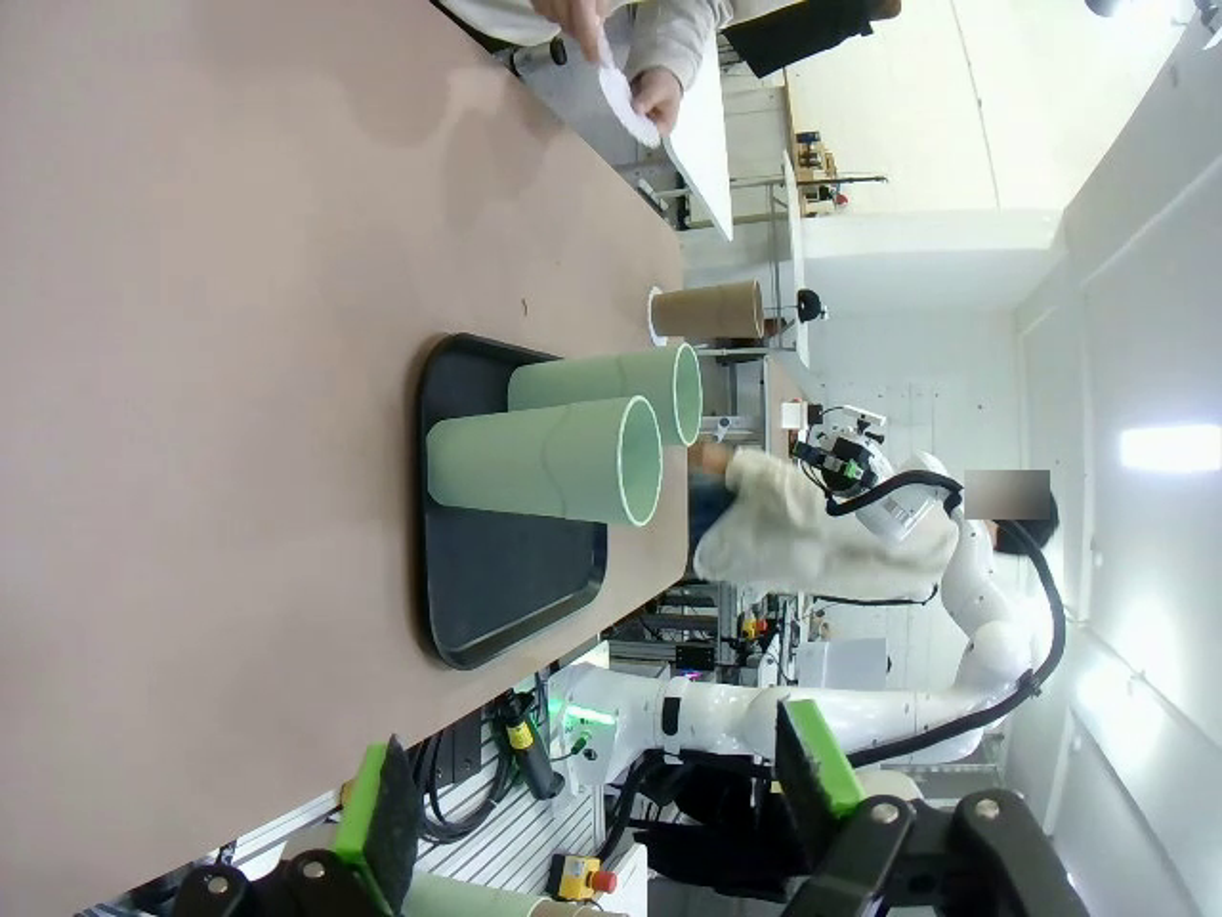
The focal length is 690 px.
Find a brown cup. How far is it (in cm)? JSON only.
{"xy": [728, 310], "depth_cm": 95.8}
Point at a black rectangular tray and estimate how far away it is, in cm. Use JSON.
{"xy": [506, 574], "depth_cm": 61.9}
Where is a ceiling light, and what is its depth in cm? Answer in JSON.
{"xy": [1173, 449], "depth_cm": 209.6}
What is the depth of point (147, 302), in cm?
27.4
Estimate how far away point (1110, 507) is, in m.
2.61
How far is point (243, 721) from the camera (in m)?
0.34
